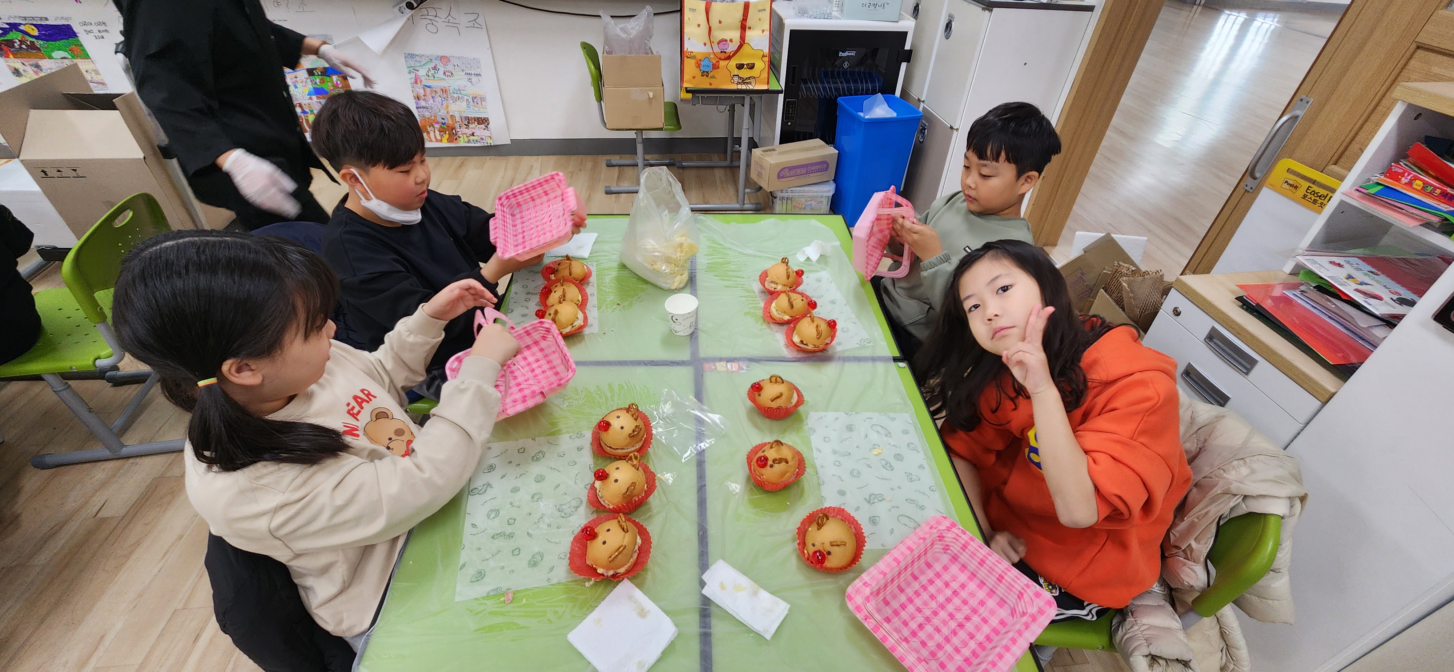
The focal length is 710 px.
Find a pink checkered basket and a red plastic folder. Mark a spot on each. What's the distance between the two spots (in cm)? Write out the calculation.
Pink checkered basket: pixel (525, 366), depth ≈ 112.6 cm
Red plastic folder: pixel (1308, 323), depth ≈ 117.5 cm
Difference in the image plane ≈ 129.1 cm
Depth difference = 117.5 − 112.6 = 4.9 cm
Straight-line distance = √(difference in the image plane² + depth difference²) = √(129.1² + 4.9²) = 129.2 cm
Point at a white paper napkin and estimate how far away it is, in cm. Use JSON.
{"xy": [743, 598], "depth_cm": 86.3}
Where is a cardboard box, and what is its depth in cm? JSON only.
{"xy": [793, 165], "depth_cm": 236.9}
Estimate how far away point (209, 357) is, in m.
0.753
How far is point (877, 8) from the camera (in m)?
2.288
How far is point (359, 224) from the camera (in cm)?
123.2
